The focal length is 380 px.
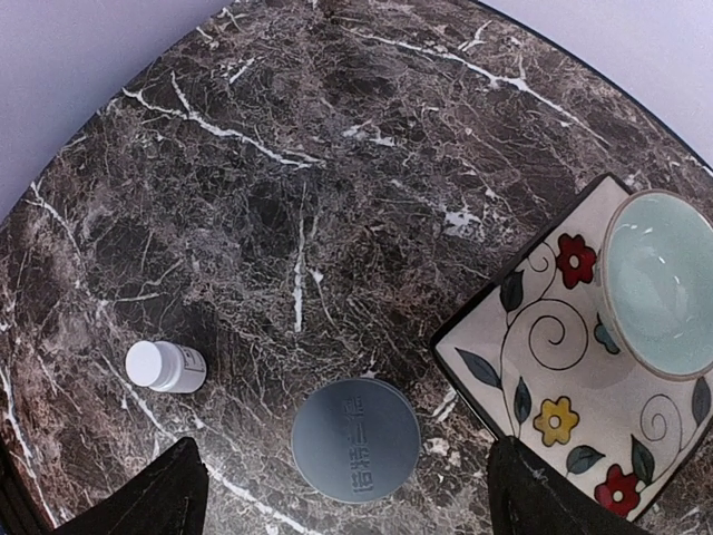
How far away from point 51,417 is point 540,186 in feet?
1.542

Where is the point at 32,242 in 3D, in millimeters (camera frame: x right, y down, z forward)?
(-342, -28, 320)

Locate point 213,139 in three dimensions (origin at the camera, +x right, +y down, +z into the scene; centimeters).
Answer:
(-12.2, -11.7, 32.2)

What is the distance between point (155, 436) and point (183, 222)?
0.175m

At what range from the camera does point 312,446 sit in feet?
0.451

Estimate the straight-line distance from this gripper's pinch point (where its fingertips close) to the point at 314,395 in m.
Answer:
0.052

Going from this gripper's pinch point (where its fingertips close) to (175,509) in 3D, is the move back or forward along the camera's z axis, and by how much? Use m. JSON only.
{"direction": "back", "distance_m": 0.017}

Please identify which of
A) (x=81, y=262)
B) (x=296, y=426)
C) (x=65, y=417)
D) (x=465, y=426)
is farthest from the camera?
(x=81, y=262)

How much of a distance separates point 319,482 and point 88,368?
0.826 ft

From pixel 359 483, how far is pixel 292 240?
189 millimetres

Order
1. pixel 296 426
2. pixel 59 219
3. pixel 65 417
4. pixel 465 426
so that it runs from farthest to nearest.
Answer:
pixel 59 219 → pixel 65 417 → pixel 465 426 → pixel 296 426

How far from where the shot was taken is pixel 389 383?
0.244 metres

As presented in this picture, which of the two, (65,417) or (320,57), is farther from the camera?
(320,57)

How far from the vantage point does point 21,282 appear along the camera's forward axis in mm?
307

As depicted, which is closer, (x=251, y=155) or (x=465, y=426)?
(x=465, y=426)

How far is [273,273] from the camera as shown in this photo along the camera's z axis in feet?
0.906

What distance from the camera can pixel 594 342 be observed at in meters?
0.225

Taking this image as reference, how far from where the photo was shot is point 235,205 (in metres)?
0.297

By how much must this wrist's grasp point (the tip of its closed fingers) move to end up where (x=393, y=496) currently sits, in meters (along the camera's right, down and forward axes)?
(0.031, 0.098, 0.127)

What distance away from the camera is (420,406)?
0.778ft

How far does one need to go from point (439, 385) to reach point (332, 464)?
0.125m

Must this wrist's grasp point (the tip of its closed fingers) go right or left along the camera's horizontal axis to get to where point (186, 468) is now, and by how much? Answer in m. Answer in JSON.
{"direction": "left", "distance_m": 0.042}

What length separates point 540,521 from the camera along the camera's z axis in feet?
0.216

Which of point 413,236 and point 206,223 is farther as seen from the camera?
point 206,223

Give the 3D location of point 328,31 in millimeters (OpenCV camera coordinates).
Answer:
(-19, -250, 352)

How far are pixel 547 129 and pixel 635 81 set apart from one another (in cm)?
15.6

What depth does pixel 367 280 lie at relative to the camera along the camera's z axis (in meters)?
0.267
